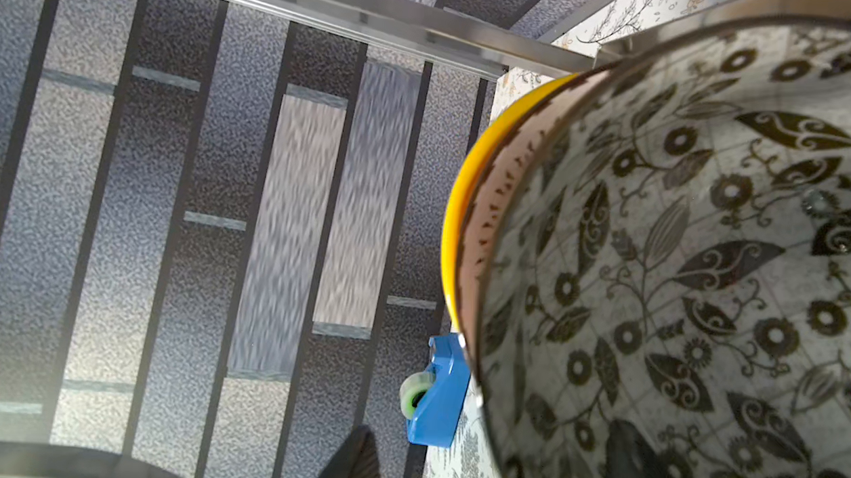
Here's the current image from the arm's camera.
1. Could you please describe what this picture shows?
A close view shows round items with a leaf and flower pattern and a yellow edge behind them, beside a blue tape dispenser and a grey brick-patterned surface.
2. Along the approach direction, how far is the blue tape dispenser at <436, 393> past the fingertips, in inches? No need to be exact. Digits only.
12
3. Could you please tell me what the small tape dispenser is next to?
The stacked round items
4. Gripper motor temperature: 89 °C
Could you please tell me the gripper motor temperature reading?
89 °C
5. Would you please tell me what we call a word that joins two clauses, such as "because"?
A conjunction
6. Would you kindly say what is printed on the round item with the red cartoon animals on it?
It has leaves and flowers, not cartoon animals.
